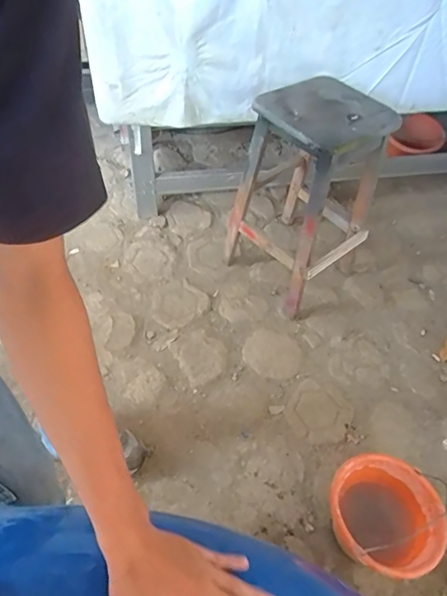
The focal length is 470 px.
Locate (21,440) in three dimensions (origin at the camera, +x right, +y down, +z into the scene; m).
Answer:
(-0.278, 0.195, 0.641)

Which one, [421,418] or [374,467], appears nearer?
[374,467]

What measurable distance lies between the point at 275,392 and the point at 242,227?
0.494m

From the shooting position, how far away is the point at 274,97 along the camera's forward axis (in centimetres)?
115.0

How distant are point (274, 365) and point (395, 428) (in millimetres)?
360

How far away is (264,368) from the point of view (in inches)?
52.93

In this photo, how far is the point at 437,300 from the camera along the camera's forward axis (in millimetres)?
1487

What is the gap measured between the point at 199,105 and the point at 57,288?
112.6 cm

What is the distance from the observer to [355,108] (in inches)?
45.77

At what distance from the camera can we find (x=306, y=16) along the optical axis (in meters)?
1.169

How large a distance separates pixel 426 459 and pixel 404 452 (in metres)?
0.064

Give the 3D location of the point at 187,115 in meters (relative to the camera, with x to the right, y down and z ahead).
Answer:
(-0.106, -0.538, 1.373)

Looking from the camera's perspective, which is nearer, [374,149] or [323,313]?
[374,149]

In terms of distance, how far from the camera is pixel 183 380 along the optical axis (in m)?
1.351

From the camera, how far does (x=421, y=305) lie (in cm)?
148.9

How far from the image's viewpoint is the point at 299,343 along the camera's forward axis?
1387 mm

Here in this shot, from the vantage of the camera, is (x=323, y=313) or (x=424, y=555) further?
(x=323, y=313)

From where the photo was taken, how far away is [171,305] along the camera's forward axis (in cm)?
149.3

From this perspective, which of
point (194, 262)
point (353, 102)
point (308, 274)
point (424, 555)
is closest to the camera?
point (424, 555)

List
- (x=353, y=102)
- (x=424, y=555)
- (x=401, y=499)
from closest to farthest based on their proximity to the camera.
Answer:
1. (x=424, y=555)
2. (x=401, y=499)
3. (x=353, y=102)

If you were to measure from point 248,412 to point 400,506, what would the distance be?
16.92 inches

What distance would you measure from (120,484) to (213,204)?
4.592ft

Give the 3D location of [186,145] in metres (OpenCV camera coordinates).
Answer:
(-0.142, -0.589, 1.805)
